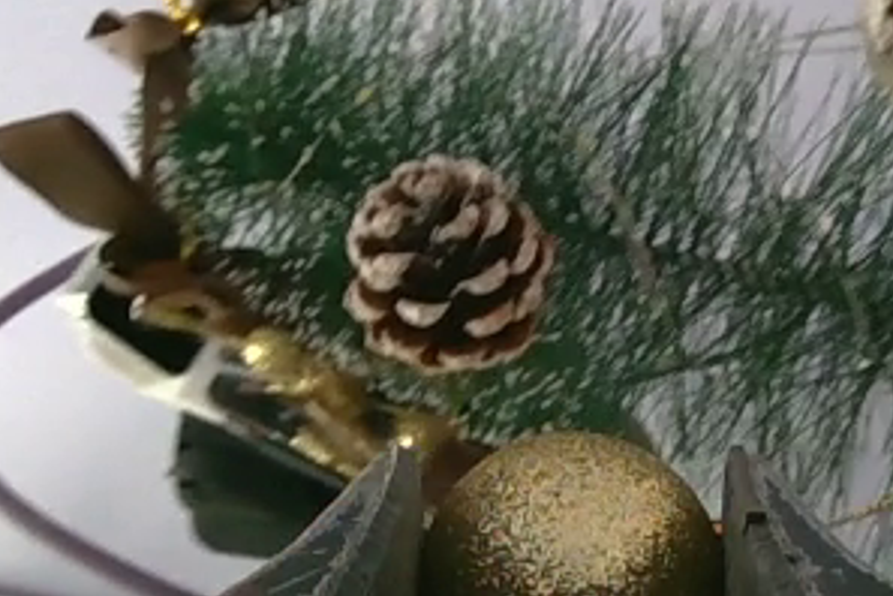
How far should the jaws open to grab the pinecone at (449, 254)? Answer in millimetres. About 35 millimetres, judging by the image.
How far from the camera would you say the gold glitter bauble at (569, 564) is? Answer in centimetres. Close to 12.4 centimetres.
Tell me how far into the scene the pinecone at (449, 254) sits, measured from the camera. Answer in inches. Its depth is about 8.4 inches.
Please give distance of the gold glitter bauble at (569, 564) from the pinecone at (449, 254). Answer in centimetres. 9.9 centimetres or so.
